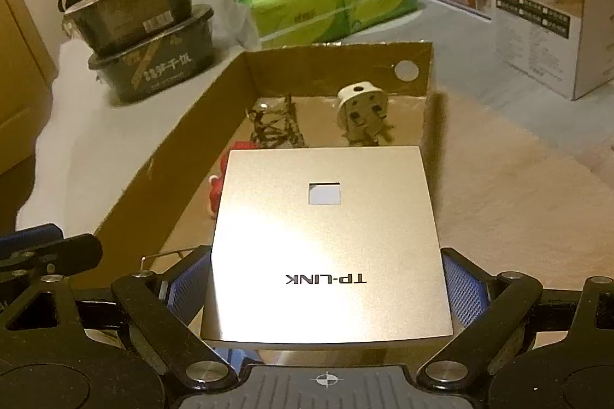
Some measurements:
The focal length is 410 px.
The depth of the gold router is 13 cm.
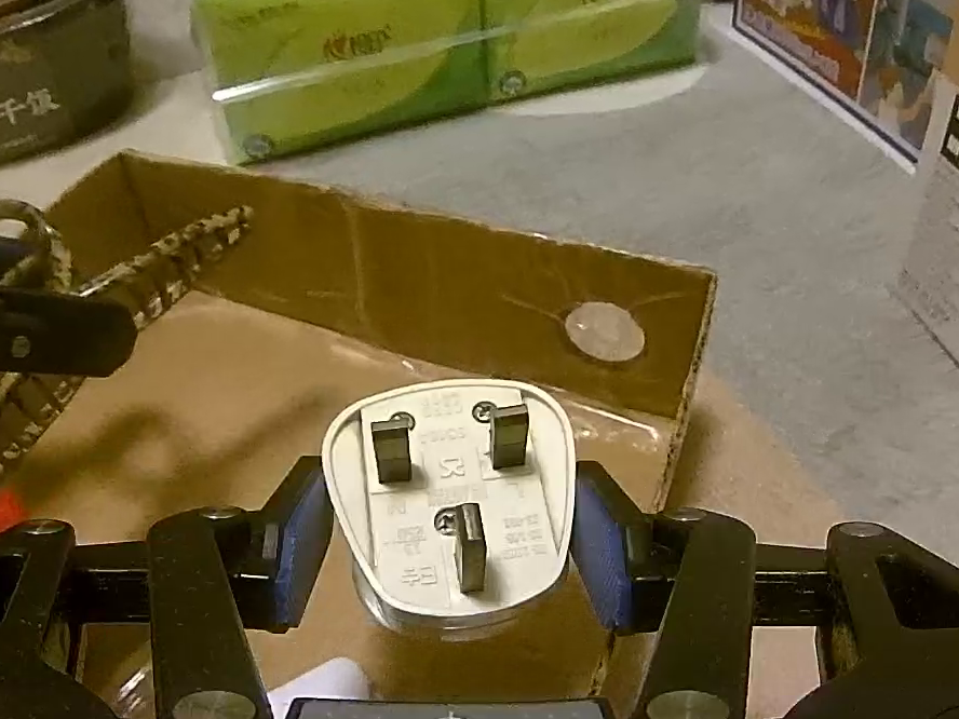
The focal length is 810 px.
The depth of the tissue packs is 36 cm.
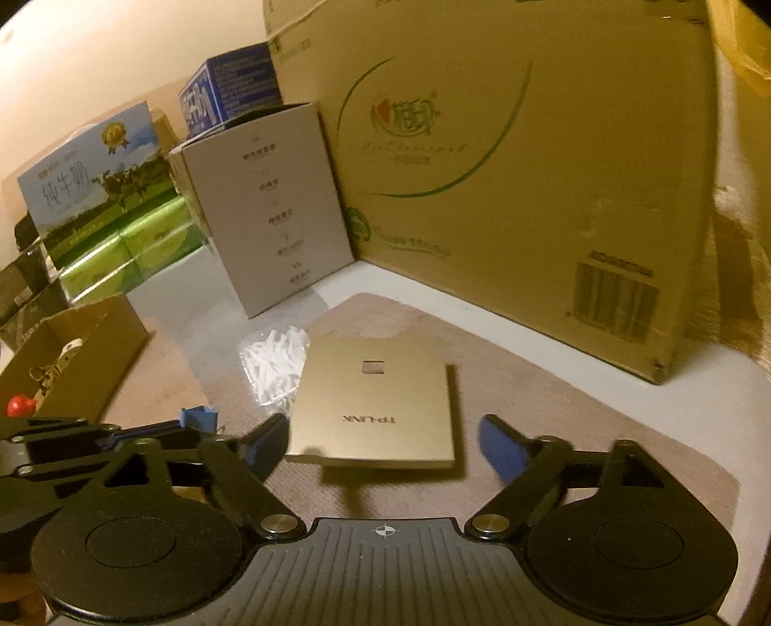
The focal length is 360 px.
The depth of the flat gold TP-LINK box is 20 cm.
